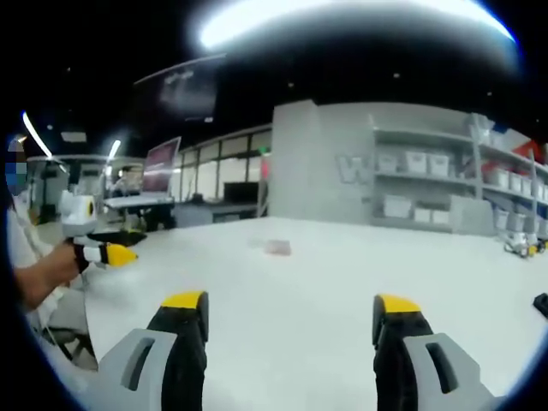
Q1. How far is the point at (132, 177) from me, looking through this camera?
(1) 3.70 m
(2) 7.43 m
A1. (1) 3.70 m

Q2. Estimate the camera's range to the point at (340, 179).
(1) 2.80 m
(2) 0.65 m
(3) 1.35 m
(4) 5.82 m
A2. (1) 2.80 m

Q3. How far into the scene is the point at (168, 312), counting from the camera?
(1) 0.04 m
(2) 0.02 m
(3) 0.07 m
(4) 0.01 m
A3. (3) 0.07 m

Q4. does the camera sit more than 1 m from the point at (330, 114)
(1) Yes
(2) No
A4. (1) Yes

